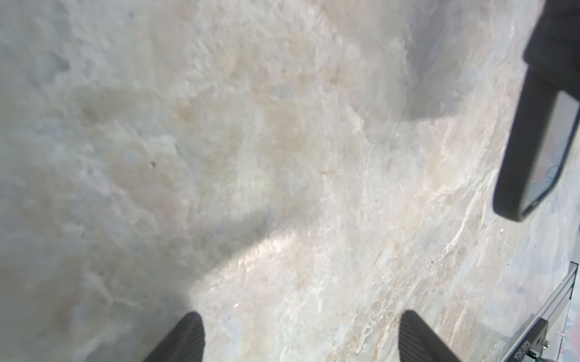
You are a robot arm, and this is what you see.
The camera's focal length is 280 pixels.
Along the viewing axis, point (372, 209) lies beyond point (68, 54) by 0.078 m.
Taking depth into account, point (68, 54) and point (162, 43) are 0.022 m apart.
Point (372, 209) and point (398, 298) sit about 0.069 m from each other.
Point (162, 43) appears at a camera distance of 0.080 m.
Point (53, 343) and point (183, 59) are 0.082 m apart.
